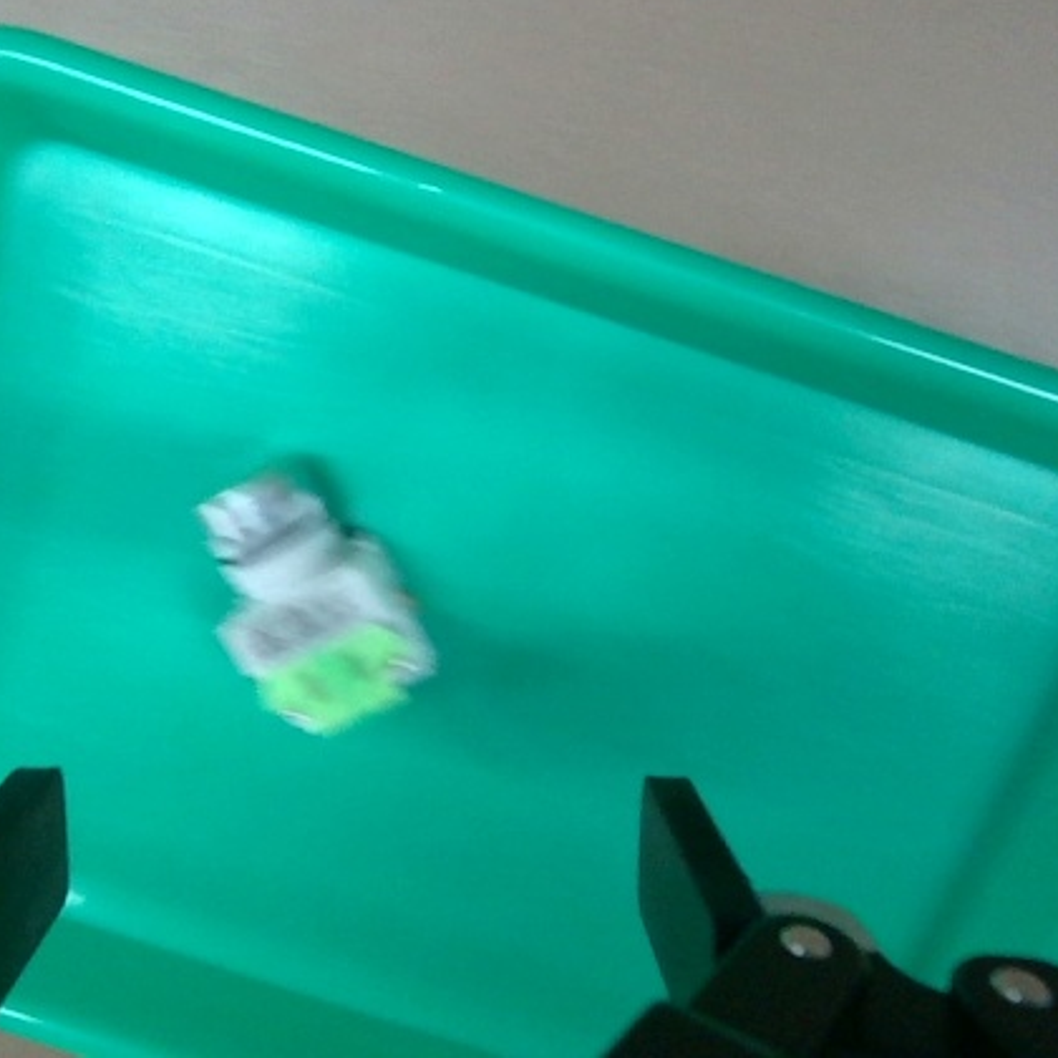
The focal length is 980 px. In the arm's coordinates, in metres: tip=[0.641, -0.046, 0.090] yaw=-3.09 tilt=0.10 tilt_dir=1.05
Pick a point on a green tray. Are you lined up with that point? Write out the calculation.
Green tray: at (814, 555)
Spot straight below the gripper: (388, 677)
Gap right in the image ≈ 0.106 m
Gap up in the image ≈ 0.023 m
Image right, in the arm's axes = (cos(yaw), sin(yaw)) = (cos(-3.09), sin(-3.09)) = (-0.999, -0.052)
Image up, in the arm's axes = (-sin(yaw), cos(yaw)) = (0.052, -0.999)
Move = gap right × image right + gap up × image up = 0.106 × (-0.999, -0.052) + 0.023 × (0.052, -0.999) = (-0.105, -0.028) m
New position = tip + move = (0.641, -0.046) + (-0.105, -0.028) = (0.536, -0.074) m
Distance to move = √((-0.105)² + (-0.028)²) = 0.109 m
Lined up (within 0.02 m)? 0.109 ≥ 0.02, so no
